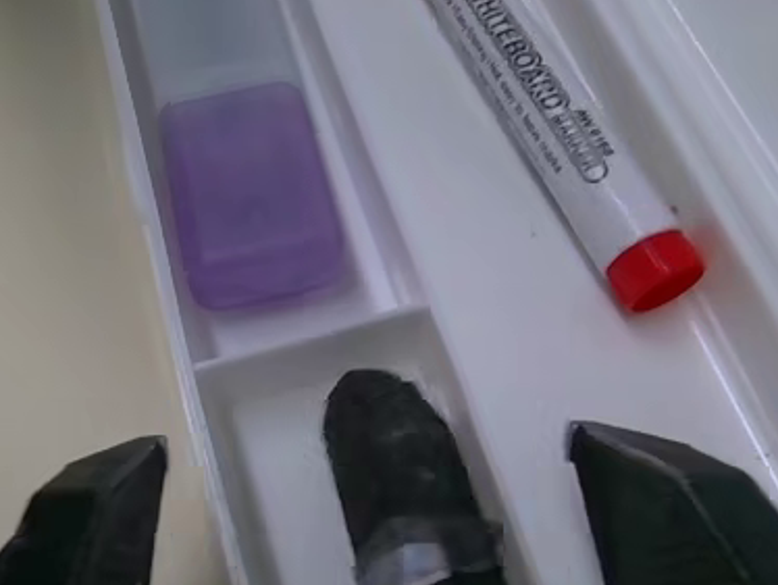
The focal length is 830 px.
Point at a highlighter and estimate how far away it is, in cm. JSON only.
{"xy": [231, 157], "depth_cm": 13.8}
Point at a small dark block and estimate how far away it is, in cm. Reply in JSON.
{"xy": [412, 517], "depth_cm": 10.7}
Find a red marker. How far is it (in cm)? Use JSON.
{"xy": [525, 86], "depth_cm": 14.4}
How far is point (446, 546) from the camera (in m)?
0.104
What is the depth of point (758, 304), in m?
0.126
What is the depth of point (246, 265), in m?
0.131
